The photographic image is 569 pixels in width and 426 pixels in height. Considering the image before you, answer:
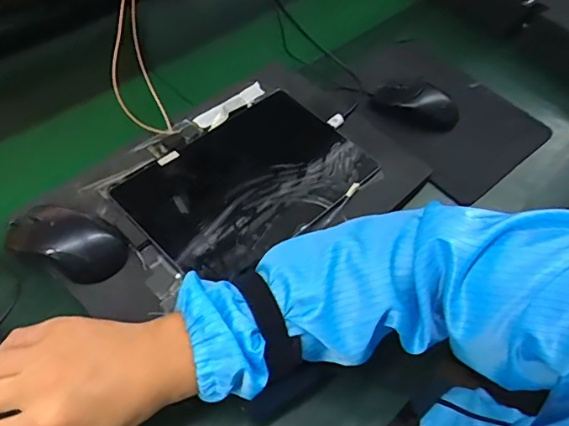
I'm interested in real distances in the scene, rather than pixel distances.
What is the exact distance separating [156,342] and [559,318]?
269 mm

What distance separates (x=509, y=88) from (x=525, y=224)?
17.77 inches

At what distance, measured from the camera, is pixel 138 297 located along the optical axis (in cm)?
46.8

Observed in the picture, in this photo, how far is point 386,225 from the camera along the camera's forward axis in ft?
1.359

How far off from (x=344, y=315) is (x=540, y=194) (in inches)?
15.40

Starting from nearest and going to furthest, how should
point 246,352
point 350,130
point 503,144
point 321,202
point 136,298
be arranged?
point 246,352 < point 136,298 < point 321,202 < point 350,130 < point 503,144

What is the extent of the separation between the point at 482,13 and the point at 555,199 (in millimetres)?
292

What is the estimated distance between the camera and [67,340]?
1.146 ft

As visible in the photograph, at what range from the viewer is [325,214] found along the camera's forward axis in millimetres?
529

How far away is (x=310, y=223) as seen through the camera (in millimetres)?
524

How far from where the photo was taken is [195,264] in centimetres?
48.4

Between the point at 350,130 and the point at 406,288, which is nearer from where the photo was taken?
the point at 406,288

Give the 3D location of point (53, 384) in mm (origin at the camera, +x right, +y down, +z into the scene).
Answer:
(-149, 111, 328)

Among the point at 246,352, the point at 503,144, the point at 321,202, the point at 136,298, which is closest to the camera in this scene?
the point at 246,352

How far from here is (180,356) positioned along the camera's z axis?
1.189 feet

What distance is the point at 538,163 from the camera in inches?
24.68

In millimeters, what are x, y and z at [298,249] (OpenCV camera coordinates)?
(11, 29, 407)

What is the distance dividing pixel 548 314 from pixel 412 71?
0.439m

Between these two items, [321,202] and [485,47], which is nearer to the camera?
[321,202]

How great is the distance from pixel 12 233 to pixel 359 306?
12.81 inches

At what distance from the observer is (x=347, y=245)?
0.397 m

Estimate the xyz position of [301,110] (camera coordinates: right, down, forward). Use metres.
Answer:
(0.021, -0.125, 0.617)

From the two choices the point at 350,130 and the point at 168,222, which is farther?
the point at 168,222
